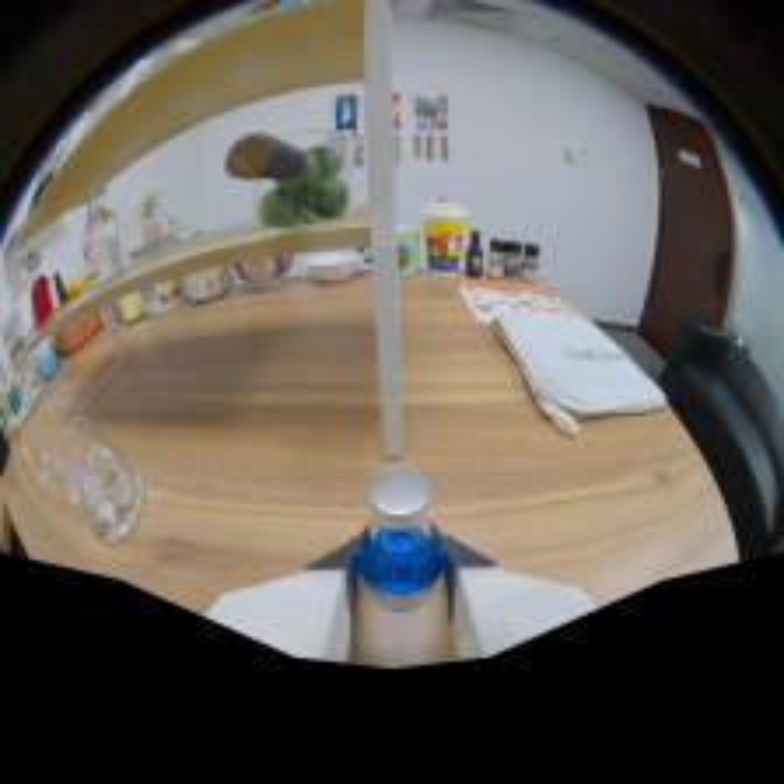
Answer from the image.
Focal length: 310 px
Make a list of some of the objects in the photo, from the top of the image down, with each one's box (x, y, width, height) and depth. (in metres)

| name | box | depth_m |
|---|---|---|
| clear glass | [252, 130, 105, 98] | 0.127 |
| yellow and white cup | [424, 200, 42, 76] | 0.492 |
| wooden shelf | [28, 210, 343, 140] | 0.125 |
| small dark bottle | [466, 231, 17, 45] | 0.553 |
| clear glass bottle | [486, 238, 18, 42] | 0.546 |
| clear glass bottle | [504, 242, 18, 38] | 0.551 |
| clear glass bottle | [522, 245, 17, 39] | 0.552 |
| white bowl | [308, 252, 52, 32] | 0.523 |
| white fabric pouch | [494, 312, 174, 122] | 0.280 |

